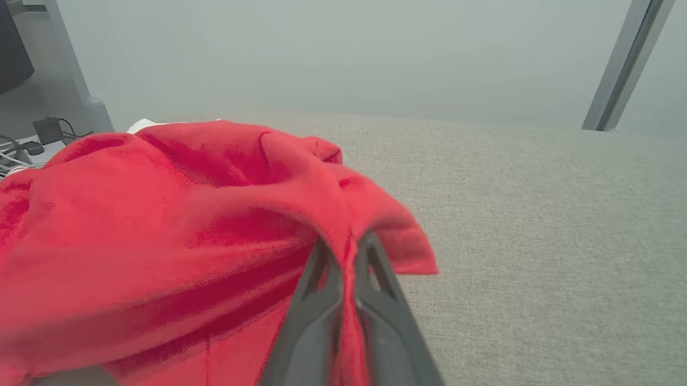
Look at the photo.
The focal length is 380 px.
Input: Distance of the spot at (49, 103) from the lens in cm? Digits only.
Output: 147.0
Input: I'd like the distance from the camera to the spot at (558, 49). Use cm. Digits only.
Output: 63.7
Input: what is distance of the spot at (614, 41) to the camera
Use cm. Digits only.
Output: 61.9
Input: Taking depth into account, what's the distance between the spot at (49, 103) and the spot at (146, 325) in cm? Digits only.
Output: 168.6
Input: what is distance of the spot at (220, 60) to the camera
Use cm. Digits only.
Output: 72.6
